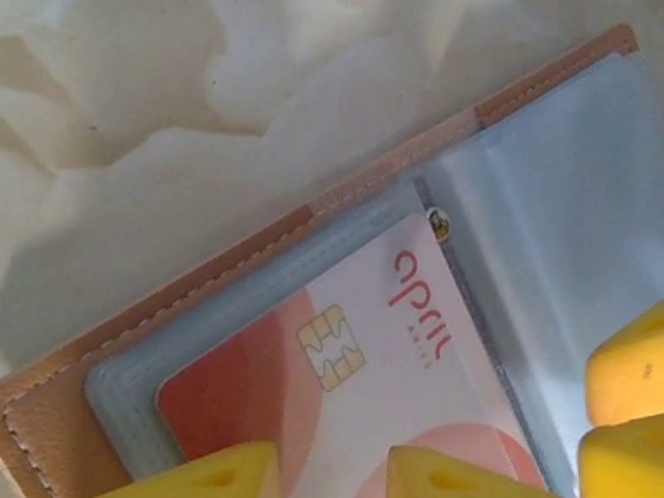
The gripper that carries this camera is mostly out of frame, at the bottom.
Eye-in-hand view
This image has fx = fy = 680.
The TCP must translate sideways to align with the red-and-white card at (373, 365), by 0.6 centimetres to the right.
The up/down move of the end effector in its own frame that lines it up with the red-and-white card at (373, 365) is 0.6 centimetres up.
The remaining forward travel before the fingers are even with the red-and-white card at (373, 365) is 1.8 centimetres.
